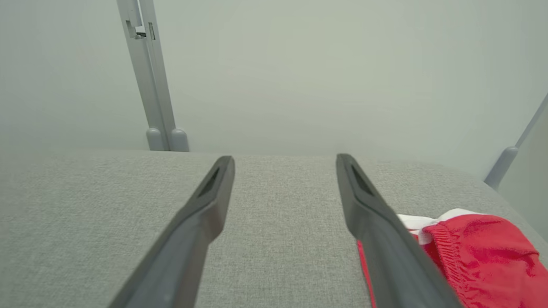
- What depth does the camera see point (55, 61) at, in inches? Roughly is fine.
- ~23 in
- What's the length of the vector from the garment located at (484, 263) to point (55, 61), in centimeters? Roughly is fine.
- ~86 cm
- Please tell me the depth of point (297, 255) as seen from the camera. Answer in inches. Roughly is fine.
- ~10 in
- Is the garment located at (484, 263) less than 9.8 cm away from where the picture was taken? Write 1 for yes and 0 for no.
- 0
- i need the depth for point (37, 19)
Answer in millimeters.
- ~536 mm
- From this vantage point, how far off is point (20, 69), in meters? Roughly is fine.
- ~0.60 m
